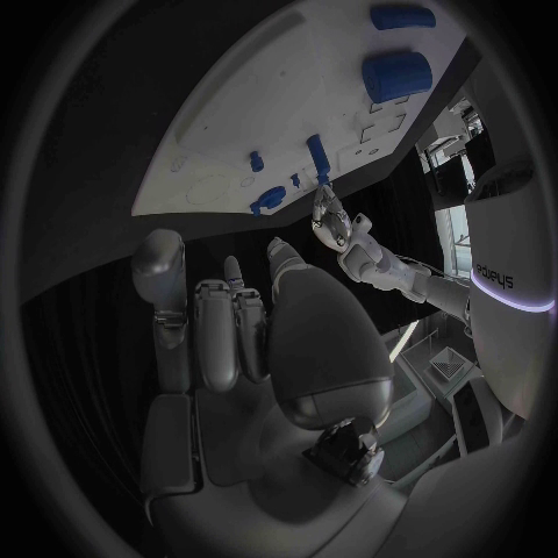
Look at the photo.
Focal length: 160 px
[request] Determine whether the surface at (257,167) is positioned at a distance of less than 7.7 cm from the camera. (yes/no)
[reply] no
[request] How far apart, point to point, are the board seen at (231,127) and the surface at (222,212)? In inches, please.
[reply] The distance is about 8.1 in.
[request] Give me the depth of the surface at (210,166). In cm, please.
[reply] 14.9 cm from the camera.
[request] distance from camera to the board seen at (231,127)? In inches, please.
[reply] About 3.8 in from the camera.
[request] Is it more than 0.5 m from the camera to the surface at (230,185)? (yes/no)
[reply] no
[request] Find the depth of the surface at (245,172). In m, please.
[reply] I'd say 0.195 m.
